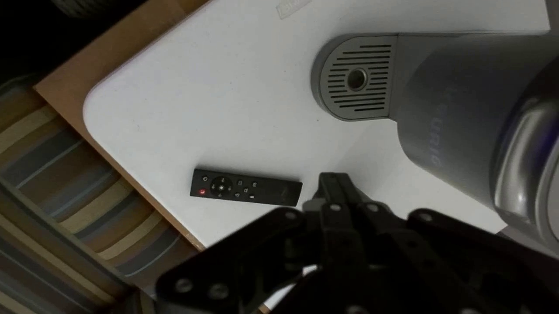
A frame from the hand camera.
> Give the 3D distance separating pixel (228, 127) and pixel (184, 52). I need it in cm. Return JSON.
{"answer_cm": 10.5}
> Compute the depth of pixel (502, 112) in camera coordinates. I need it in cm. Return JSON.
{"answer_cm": 20.6}
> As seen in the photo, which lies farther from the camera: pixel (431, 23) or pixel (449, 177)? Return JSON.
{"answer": "pixel (431, 23)"}
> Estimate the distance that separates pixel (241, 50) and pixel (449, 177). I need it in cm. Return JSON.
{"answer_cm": 26.8}
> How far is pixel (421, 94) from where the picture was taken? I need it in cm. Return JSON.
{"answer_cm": 27.7}
